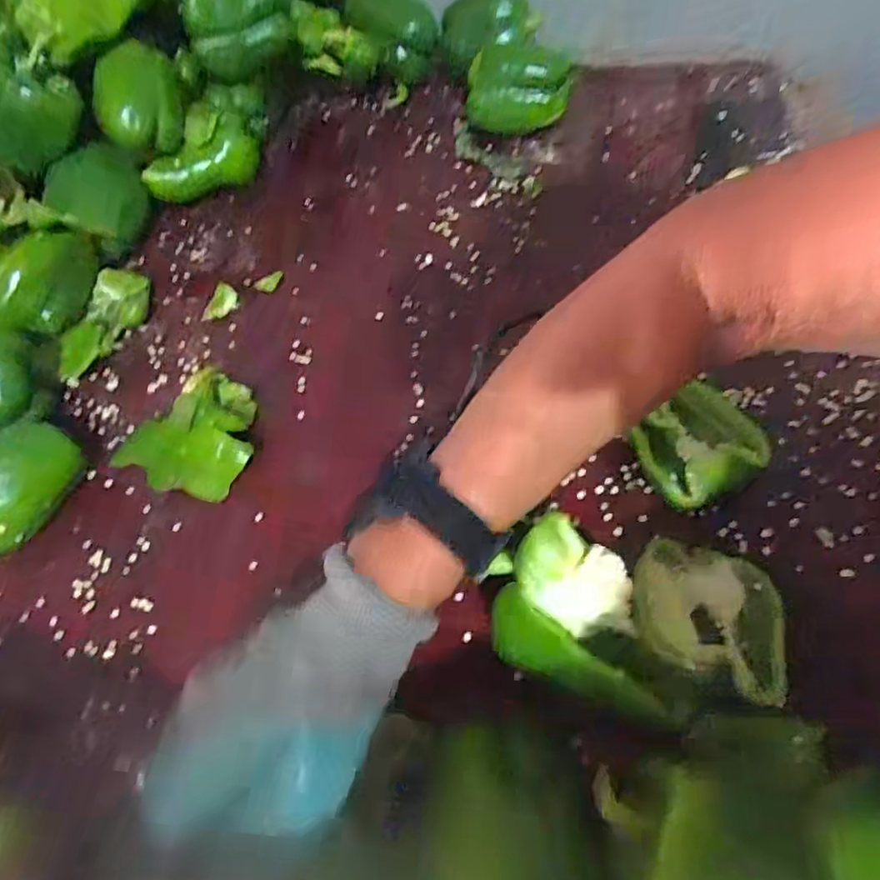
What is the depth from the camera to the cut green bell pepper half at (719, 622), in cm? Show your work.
Edges: (631, 578), (785, 654)
True size parallel to the image plane ≈ 8.9 cm
Size in pixels = √((785 − 631)² + (654 − 578)²) = 172 px
Focal length ≈ 640 px
Distance from the camera = focal length × true size ÷ size in pixels = 640 × 8.9 ÷ 172 = 33.1 cm
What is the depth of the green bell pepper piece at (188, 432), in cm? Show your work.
Edges: (226, 375), (157, 491)
True size parallel to the image plane ≈ 9.0 cm
Size in pixels = √((226 − 157)² + (491 − 375)²) = 135 px
Distance from the camera = focal length × true size ÷ size in pixels = 640 × 9.0 ÷ 135 = 42.7 cm
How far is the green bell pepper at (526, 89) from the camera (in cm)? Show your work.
Edges: (466, 84), (572, 84)
True size parallel to the image plane ≈ 10.5 cm
Size in pixels = 572 − 466 = 106 px
Distance from the camera = focal length × true size ÷ size in pixels = 640 × 10.5 ÷ 106 = 63.4 cm
